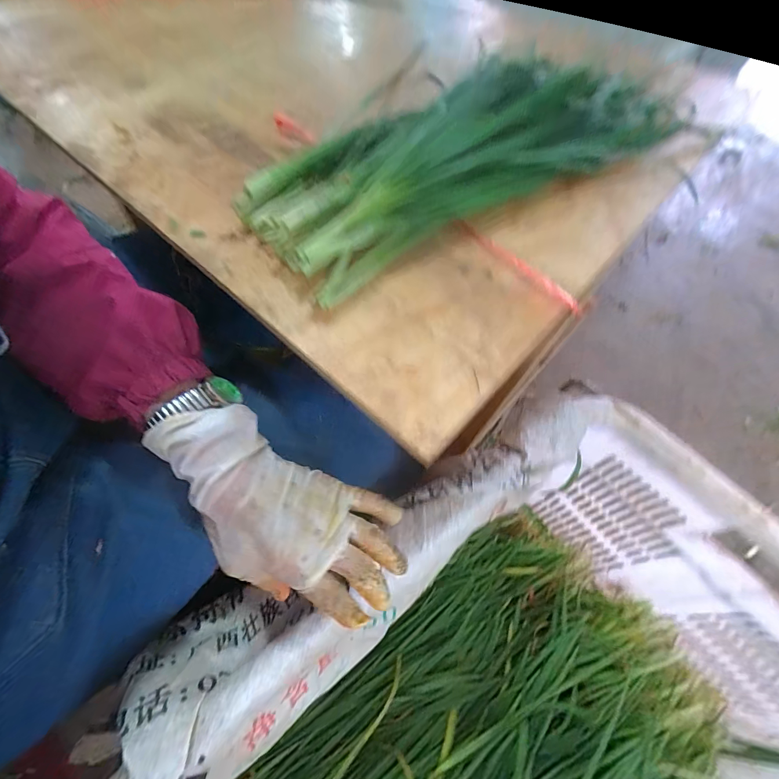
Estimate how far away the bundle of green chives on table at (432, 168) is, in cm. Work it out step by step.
Opposite edges: (275, 254), (627, 80)
Actual size ≈ 31.8 cm
Size in pixels = √((627 − 275)² + (254 − 80)²) = 393 px
Focal length ≈ 370 px
Distance from the camera = focal length × actual size ÷ size in pixels = 370 × 31.8 ÷ 393 = 29.9 cm
